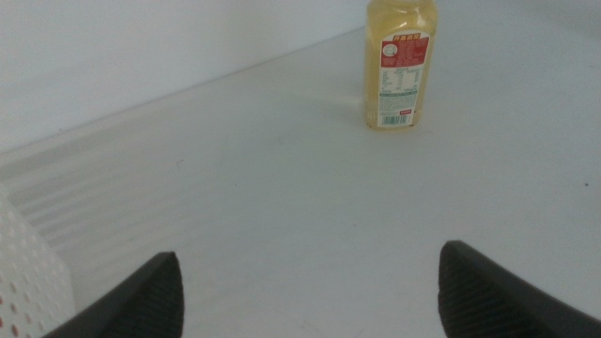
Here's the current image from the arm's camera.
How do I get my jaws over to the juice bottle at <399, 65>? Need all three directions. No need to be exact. Should be 0.09 m to the right, 0.02 m up and 0.29 m forward.
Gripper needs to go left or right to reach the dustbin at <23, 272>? Going by the photo, left.
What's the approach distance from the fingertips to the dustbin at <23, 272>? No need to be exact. Approximately 0.16 m.
